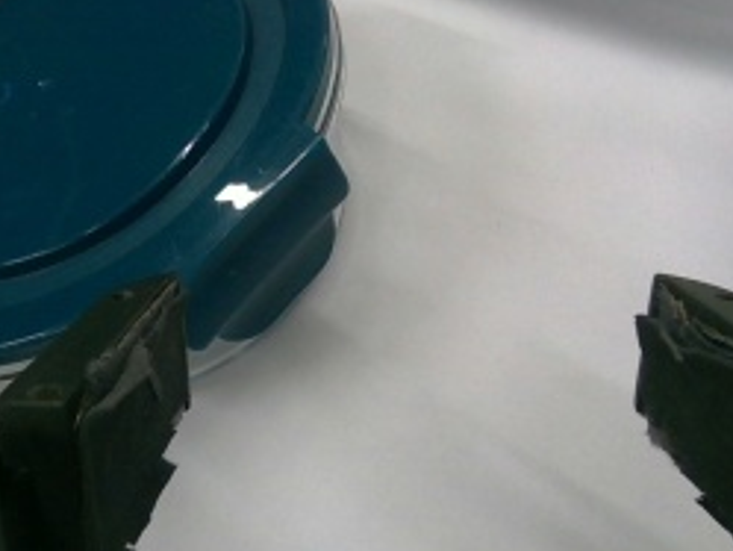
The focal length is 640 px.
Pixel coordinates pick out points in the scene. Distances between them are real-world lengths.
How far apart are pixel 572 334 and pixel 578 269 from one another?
2.0 centimetres

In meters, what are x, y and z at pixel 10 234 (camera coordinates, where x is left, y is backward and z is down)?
(0.078, -0.139, -0.009)

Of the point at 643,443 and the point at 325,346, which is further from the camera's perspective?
the point at 325,346

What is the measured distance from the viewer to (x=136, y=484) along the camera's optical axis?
0.077m

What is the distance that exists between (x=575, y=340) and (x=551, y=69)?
3.88 inches

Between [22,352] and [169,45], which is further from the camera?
[169,45]

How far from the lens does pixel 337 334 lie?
0.187 m

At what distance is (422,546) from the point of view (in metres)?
0.154

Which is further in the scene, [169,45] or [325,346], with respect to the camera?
[325,346]

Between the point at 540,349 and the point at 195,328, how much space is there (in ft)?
0.304

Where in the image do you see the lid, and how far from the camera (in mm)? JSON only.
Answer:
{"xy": [57, 145], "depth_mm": 149}

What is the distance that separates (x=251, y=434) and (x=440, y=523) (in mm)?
57

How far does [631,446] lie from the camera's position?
154mm

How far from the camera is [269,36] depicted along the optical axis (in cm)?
15.2

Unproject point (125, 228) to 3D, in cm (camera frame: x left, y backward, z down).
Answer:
(5.1, -13.4, -1.0)

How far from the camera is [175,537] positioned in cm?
16.9

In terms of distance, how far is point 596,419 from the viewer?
0.520 ft

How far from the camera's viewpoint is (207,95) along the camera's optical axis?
14.4 centimetres
